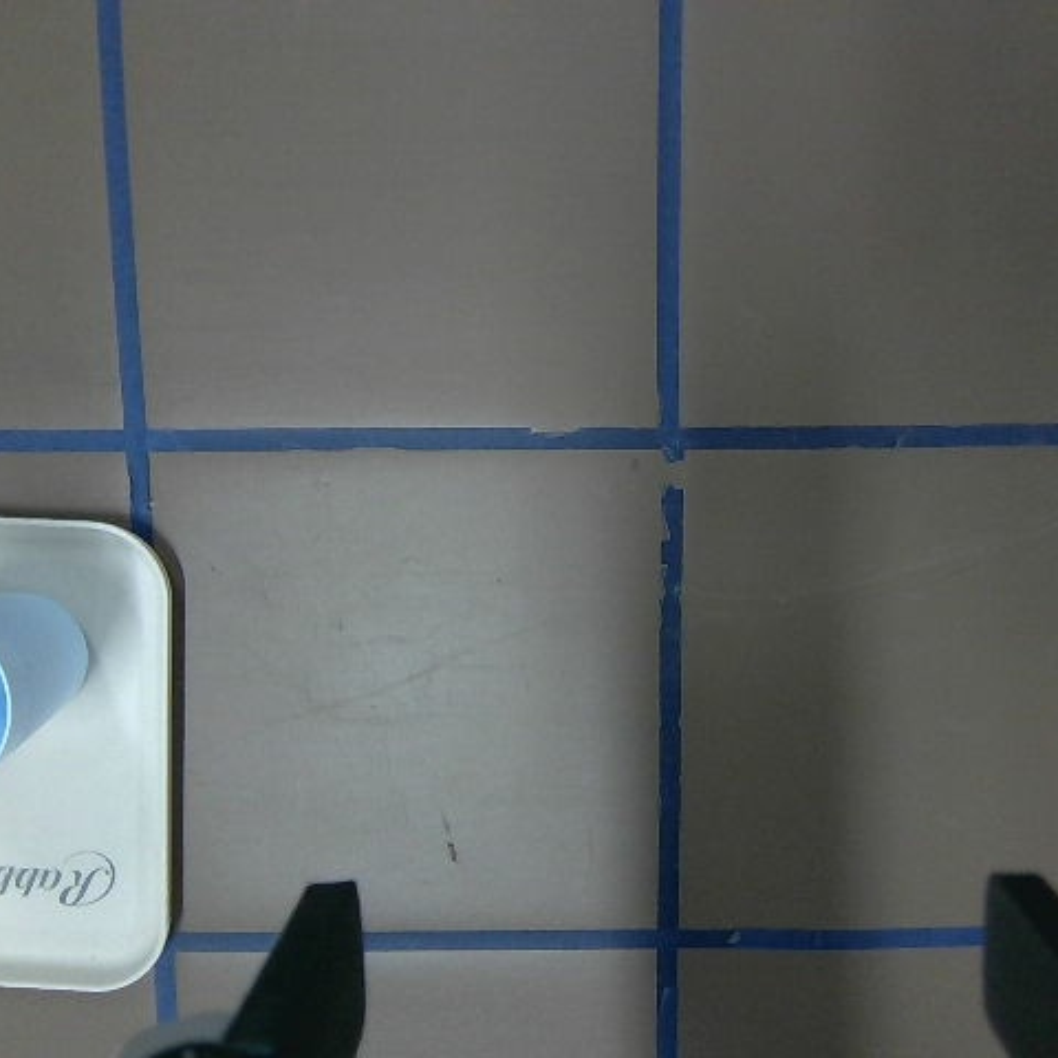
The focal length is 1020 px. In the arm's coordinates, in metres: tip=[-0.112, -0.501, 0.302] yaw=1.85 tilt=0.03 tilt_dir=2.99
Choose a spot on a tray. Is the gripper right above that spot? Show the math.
Tray: at (122, 884)
Going straight down, the gripper lands at: (611, 602)
Gap right in the image ≈ -0.234 m
Gap up in the image ≈ -0.131 m
Image right, in the arm's axes = (cos(yaw), sin(yaw)) = (cos(1.85), sin(1.85)) = (-0.276, 0.961)
Image up, in the arm's axes = (-sin(yaw), cos(yaw)) = (-0.961, -0.276)
Move = gap right × image right + gap up × image up = -0.234 × (-0.276, 0.961) + (-0.131) × (-0.961, -0.276) = (0.190, -0.189) m
Goal = tip + move = (-0.112, -0.501) + (0.190, -0.189) = (0.078, -0.690) m
Length of the move = √(0.190² + (-0.189)²) = 0.268 m
Lined up (within 0.02 m)? 0.268 ≥ 0.02, so no
